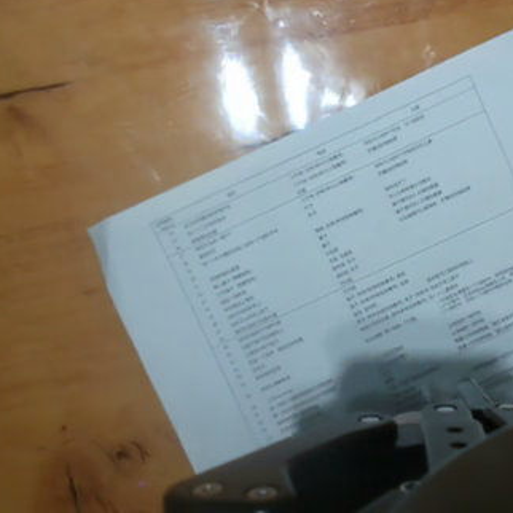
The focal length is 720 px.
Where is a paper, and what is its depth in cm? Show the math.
Pixel: (397, 249)
Edge pixels: (304, 131), (418, 386)
Span in pixels = √((418 − 304)² + (386 − 131)²) = 279 px
Physical span ≈ 17.4 cm
Depth = focal length × physical span ÷ span in pixels = 720 × 17.4 ÷ 279 = 44.9 cm
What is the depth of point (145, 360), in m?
0.449
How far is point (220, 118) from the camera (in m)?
0.444
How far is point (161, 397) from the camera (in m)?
0.450
